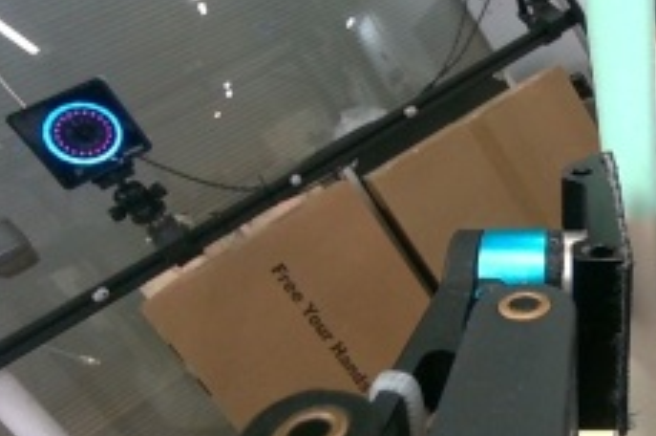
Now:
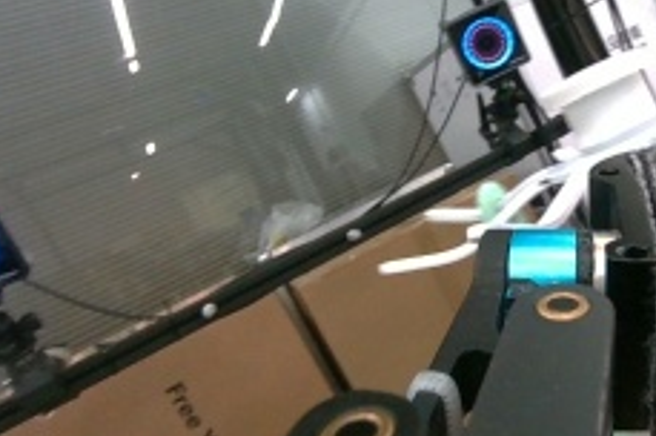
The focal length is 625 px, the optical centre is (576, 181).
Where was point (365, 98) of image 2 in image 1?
[416, 11]
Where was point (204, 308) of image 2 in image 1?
[292, 178]
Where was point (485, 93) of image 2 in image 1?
out of view
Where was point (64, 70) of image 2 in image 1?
[144, 2]
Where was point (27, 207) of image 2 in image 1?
hidden
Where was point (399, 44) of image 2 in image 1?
out of view
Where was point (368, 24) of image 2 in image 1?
out of view
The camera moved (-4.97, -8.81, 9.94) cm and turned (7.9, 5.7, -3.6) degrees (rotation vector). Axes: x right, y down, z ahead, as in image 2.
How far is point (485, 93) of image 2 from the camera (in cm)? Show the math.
In image 1: out of view, so can't triangulate
Depth ≈ 127.5 cm
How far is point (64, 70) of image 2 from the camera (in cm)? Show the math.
In image 1: (144, 2)
Lens distortion: too large to triangulate
Depth ≈ 221.3 cm
